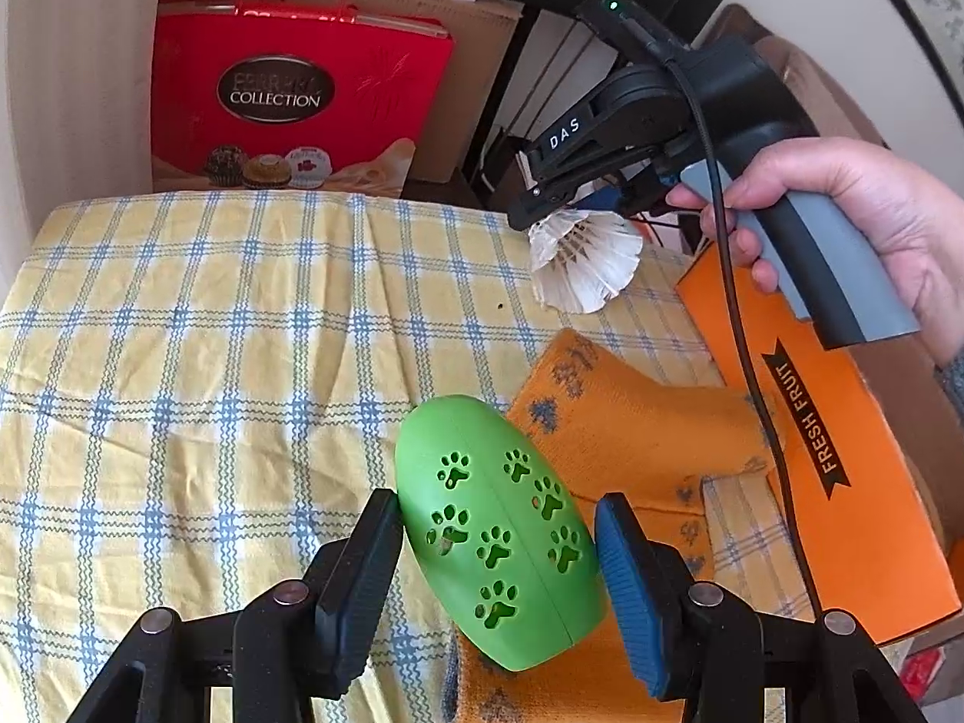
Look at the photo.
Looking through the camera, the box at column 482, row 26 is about 43 centimeters away.
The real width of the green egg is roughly 4 centimeters.
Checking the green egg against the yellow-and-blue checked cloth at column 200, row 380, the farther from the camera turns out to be the yellow-and-blue checked cloth.
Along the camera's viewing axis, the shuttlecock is 28 centimeters out.
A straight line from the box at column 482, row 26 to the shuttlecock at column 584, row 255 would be 37 centimeters long.
